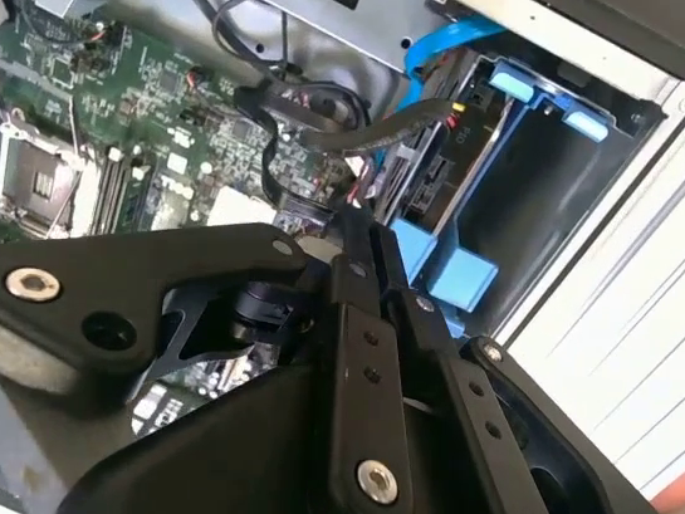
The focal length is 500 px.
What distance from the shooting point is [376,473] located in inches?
2.63

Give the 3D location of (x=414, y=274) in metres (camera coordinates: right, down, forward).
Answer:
(0.033, 0.008, 0.226)

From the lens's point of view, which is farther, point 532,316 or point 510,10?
point 532,316

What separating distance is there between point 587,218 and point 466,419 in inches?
5.50

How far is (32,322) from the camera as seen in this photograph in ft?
0.212

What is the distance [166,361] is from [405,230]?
0.463 ft

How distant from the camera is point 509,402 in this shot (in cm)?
10.7

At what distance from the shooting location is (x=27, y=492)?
64 millimetres

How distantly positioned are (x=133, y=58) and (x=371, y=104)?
16.8 cm

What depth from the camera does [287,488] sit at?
2.63 inches

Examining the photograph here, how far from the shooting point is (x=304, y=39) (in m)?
0.328

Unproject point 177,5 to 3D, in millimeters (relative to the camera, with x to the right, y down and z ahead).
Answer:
(-111, -170, 334)

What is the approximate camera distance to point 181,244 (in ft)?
0.311

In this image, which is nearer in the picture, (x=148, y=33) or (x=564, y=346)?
(x=148, y=33)

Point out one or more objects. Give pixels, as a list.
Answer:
- disk wire [306,216]

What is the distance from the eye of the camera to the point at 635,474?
1.465 ft

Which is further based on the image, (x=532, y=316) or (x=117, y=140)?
(x=117, y=140)

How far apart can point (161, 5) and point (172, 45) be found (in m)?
0.026
